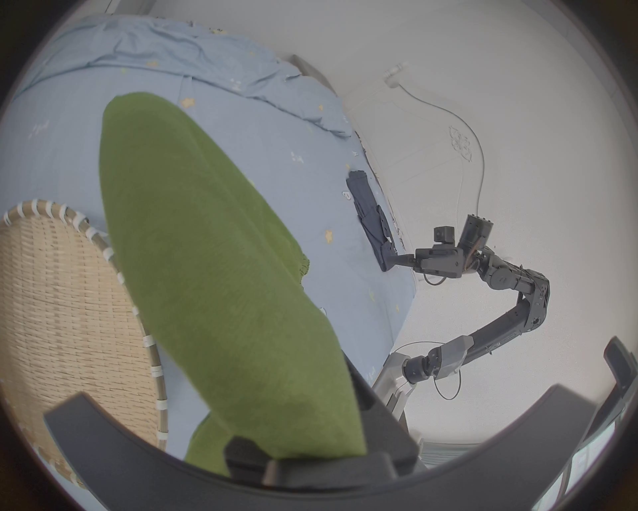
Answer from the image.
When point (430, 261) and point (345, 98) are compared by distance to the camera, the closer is point (430, 261).
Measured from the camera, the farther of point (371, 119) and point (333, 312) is point (371, 119).
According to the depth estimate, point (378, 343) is 48.0 centimeters from the camera.
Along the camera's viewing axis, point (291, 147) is 44.1 centimeters out.
